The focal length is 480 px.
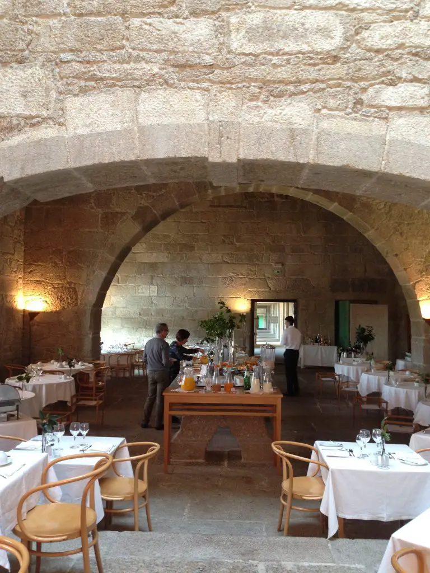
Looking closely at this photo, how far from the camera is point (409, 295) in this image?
7.41 meters

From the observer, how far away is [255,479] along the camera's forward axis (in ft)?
13.5

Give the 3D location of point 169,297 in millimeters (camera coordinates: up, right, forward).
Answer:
(-257, -1059, 11344)

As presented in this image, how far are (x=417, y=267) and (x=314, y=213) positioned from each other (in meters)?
4.59

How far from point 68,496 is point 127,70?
8.56 feet

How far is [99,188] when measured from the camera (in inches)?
129

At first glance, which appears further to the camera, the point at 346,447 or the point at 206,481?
the point at 206,481

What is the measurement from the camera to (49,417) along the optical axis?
3.27 metres

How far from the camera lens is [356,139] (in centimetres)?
275

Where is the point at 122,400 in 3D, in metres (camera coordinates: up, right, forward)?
(-1.75, -1.42, 7.40)

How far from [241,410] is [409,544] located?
2.45 meters

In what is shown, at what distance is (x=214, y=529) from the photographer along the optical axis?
322cm

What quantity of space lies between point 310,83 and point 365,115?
1.21ft

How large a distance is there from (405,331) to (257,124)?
385 inches

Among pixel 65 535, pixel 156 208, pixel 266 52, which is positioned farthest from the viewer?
pixel 156 208

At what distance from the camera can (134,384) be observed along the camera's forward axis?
8992mm

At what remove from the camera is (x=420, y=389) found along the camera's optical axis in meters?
5.51

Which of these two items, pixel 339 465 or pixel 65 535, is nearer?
pixel 65 535

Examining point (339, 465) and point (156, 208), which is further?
point (156, 208)

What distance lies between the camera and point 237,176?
121 inches

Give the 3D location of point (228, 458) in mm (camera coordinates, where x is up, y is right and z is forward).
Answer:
(-1653, 126, 4637)

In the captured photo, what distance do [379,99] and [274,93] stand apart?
0.60 m

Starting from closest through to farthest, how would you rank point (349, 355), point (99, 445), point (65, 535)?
1. point (65, 535)
2. point (99, 445)
3. point (349, 355)
